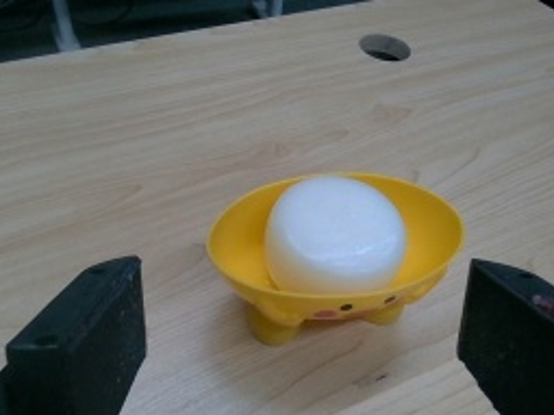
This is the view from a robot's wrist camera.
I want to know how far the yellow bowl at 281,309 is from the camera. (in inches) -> Its depth is about 8.2 in.
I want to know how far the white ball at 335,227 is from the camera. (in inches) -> Its depth is about 8.3 in.
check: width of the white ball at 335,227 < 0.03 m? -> Nope
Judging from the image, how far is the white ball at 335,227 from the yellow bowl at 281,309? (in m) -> Estimated: 0.044 m.
